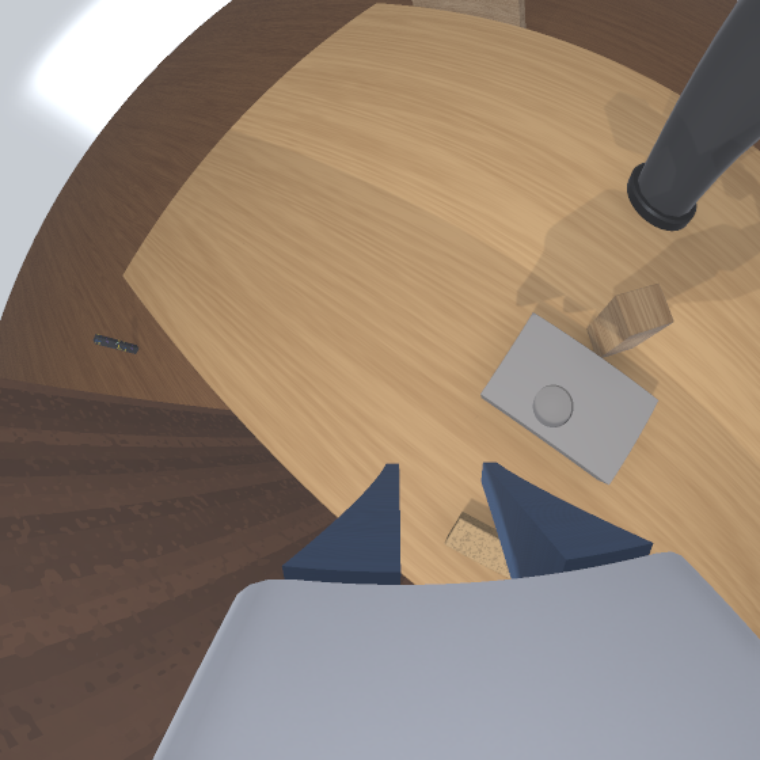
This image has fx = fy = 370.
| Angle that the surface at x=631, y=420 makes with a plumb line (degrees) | 90 |
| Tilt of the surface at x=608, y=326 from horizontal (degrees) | 90 |
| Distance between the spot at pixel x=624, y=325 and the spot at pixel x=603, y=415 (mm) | 87 |
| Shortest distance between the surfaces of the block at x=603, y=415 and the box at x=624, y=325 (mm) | 8 |
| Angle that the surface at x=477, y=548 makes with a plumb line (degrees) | 90 |
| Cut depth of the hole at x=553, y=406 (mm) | 8 |
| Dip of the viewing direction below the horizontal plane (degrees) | 72 |
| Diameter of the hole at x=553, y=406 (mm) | 37 |
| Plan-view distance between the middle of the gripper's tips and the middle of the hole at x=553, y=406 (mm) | 88 |
